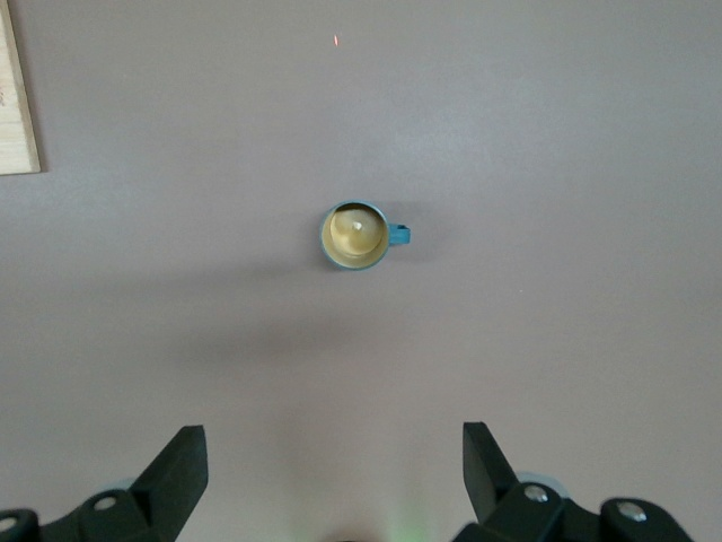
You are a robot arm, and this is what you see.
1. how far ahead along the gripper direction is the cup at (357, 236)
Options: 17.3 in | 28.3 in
17.3 in
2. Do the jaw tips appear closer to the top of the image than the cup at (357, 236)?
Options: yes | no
no
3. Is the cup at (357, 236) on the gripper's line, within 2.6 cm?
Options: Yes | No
No
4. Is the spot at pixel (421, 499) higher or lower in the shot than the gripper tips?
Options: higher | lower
lower
